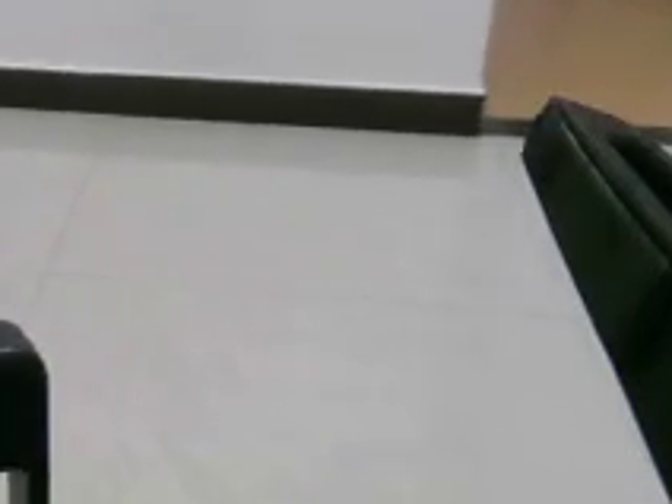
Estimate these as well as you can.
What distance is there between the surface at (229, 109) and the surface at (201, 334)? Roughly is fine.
~3 feet.
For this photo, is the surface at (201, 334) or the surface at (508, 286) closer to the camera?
The surface at (201, 334).
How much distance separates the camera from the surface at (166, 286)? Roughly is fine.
~5 feet.
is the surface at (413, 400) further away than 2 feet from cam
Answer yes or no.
Yes.
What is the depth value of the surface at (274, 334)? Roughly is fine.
~4 feet.
